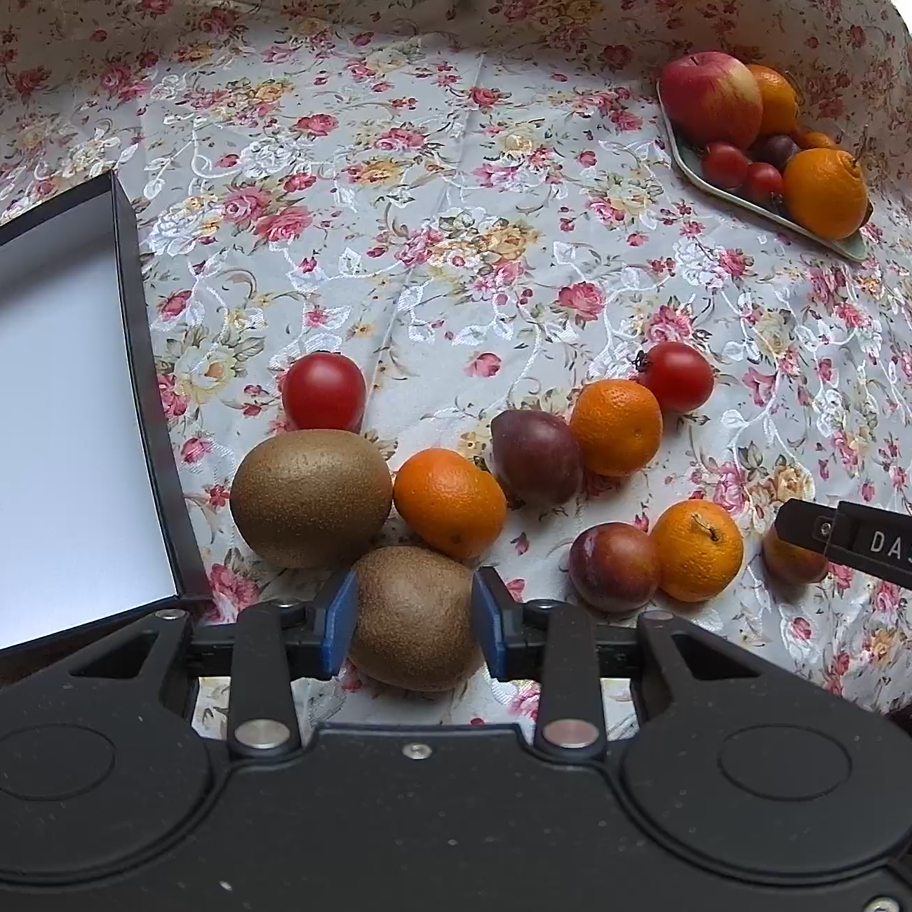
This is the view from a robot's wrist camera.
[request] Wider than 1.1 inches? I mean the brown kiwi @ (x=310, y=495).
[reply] Yep
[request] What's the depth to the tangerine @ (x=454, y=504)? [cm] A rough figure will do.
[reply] It's about 17 centimeters away.
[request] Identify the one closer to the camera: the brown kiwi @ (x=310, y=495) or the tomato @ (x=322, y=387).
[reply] Looks like the brown kiwi.
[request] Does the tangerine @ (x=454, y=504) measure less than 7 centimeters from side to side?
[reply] Yep
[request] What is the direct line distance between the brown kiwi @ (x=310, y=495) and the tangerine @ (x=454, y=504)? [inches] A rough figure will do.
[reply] 2 inches or so.
